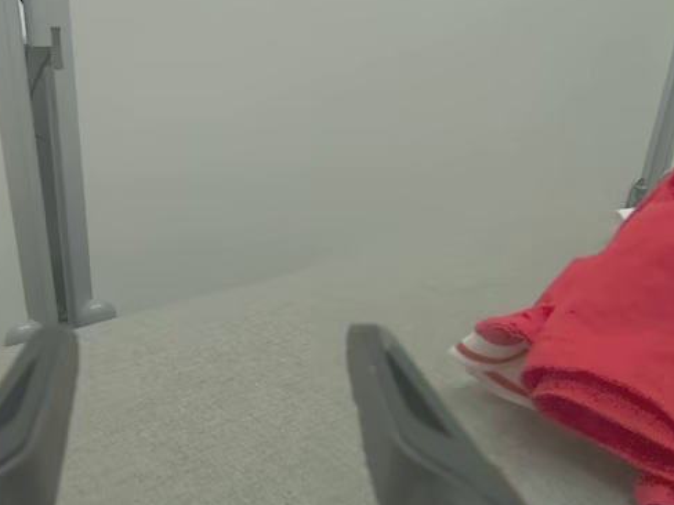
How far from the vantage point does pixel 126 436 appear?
244 millimetres

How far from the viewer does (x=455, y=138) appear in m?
0.901

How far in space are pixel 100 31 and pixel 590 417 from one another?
51.5 centimetres

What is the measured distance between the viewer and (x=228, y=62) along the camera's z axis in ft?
2.194

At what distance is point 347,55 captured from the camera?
0.756m

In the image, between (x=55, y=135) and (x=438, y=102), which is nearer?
(x=55, y=135)

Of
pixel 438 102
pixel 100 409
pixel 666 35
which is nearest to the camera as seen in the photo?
pixel 100 409

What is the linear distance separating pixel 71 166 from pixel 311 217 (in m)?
0.295

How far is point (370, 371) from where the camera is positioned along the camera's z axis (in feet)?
0.310

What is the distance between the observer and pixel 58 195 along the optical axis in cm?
60.3

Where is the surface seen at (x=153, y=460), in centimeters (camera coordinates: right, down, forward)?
(-6.5, 7.5, 23.2)

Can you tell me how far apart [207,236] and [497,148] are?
1.449 feet

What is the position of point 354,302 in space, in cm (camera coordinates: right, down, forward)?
(0.9, 2.8, 37.7)

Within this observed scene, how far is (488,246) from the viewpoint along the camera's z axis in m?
0.484

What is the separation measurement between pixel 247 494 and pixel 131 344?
13.0 cm

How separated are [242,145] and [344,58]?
0.151 m

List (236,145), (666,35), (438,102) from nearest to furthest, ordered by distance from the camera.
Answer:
(236,145) < (438,102) < (666,35)

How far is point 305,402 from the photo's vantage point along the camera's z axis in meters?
0.274

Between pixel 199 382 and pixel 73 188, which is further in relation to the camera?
pixel 73 188

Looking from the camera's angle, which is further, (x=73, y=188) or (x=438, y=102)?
(x=438, y=102)

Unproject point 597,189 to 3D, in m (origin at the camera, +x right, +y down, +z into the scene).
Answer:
(0.403, -0.096, 1.139)

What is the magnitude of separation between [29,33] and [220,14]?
18.3 centimetres

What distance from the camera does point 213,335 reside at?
0.331 metres
